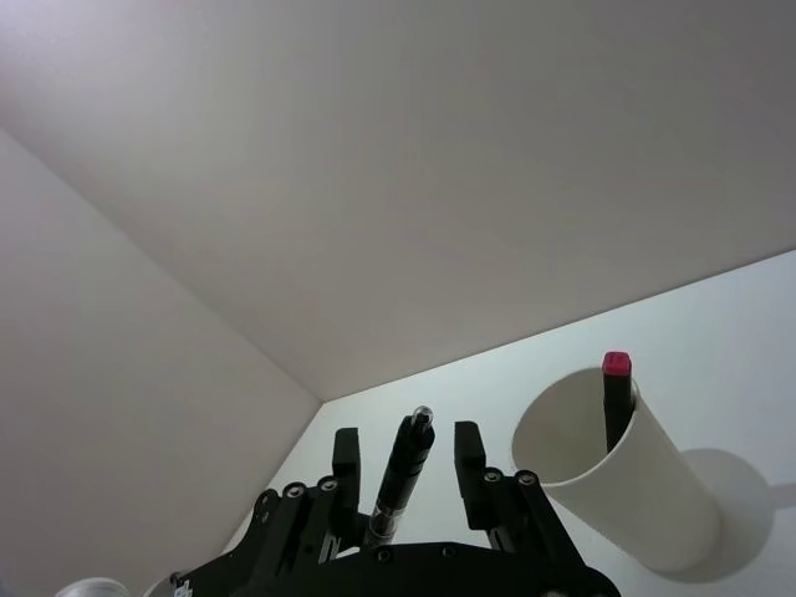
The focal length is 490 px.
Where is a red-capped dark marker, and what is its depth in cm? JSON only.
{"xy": [613, 399], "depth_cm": 25.2}
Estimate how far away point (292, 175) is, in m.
0.609
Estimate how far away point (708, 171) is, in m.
0.388
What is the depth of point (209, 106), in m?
0.591
